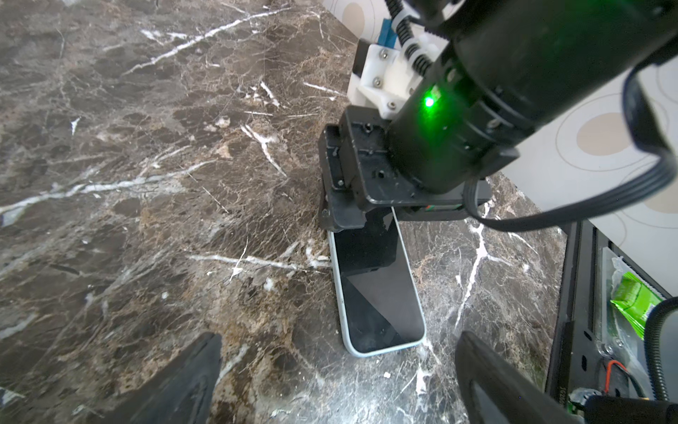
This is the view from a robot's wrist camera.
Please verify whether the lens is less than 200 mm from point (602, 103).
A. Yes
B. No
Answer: B
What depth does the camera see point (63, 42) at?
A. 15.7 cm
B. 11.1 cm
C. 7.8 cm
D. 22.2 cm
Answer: D
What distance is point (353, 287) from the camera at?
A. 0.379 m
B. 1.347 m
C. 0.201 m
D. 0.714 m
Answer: C
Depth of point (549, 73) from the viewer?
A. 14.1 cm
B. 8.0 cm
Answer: B
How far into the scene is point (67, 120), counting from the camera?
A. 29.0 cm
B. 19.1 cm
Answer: B
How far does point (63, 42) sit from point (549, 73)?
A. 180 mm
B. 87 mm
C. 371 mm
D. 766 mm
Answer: C
